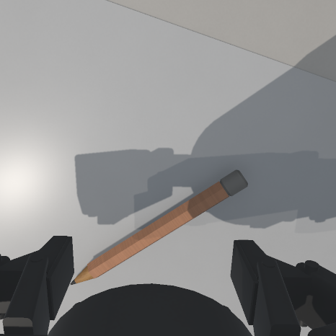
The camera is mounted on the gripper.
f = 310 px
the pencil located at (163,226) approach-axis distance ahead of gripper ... 18 mm
